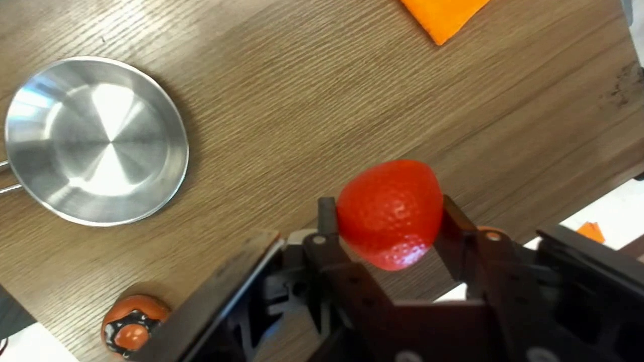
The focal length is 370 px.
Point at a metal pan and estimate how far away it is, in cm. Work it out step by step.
Location: (107, 143)
Edges: (24, 186), (169, 98)
Size in pixels = sqrt((169 - 24)^2 + (186 - 98)^2) = 170 px
Actual size: about 14.0 cm
Distance from the camera = focal length * actual size / size in pixels = 370 * 14.0 / 170 = 30.5 cm
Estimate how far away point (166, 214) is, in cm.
35.0
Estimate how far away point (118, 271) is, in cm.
35.6
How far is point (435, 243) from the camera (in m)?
0.170
